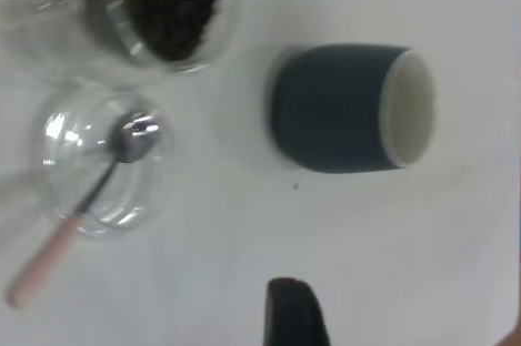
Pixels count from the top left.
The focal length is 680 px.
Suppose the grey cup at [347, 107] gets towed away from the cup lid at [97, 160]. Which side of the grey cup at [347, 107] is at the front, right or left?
right
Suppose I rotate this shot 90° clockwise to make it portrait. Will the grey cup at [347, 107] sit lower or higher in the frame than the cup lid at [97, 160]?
lower
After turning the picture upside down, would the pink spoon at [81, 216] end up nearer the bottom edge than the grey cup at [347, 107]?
no
